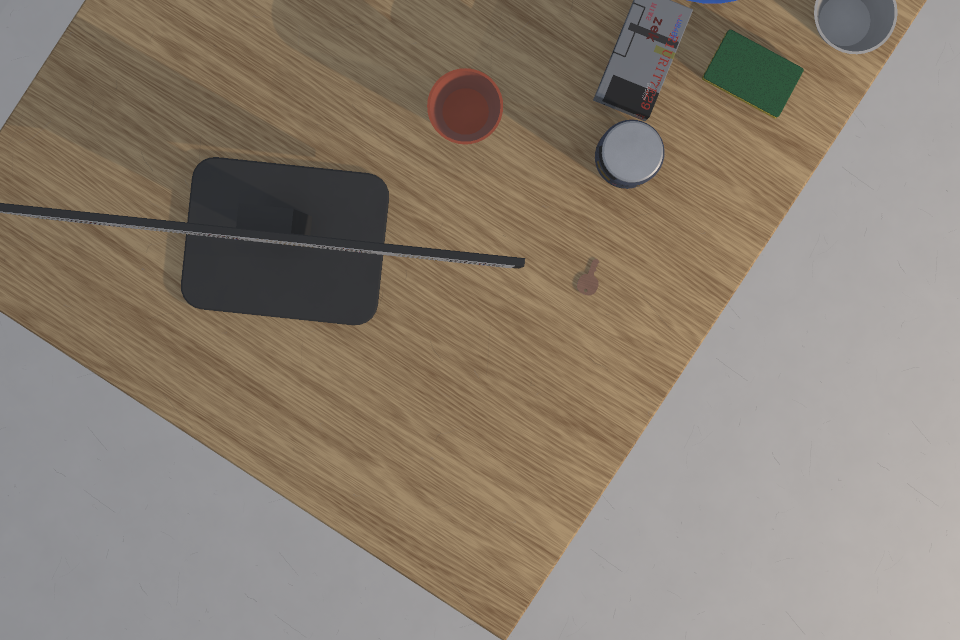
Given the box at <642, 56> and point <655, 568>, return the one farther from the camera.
point <655, 568>
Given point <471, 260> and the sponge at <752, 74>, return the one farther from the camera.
sponge at <752, 74>
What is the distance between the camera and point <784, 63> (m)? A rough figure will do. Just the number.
2.7
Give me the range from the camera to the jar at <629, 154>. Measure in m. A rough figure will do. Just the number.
2.6
